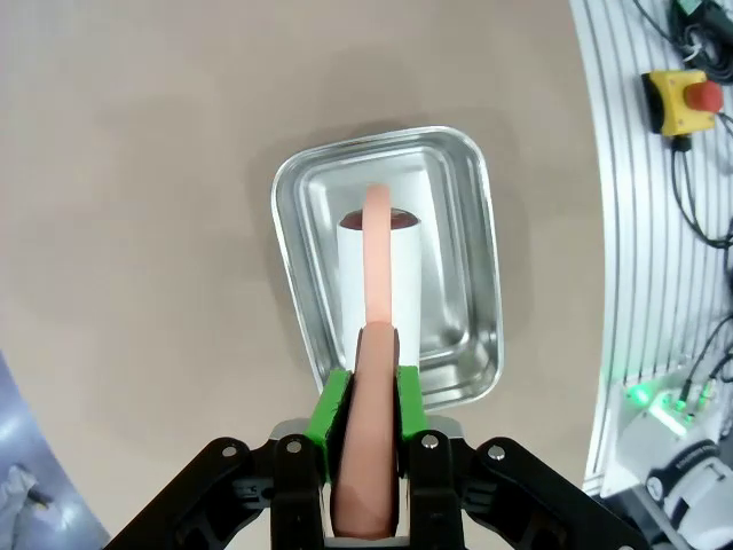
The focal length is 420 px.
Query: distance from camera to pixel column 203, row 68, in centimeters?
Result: roughly 25.5 cm
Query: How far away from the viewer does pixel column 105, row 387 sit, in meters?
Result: roughly 0.327 m
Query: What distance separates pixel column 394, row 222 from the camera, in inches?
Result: roughly 7.9 in
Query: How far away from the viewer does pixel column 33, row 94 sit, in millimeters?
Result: roughly 245 mm
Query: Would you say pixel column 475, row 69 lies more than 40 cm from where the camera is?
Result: nope
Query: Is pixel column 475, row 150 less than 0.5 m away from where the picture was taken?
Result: yep
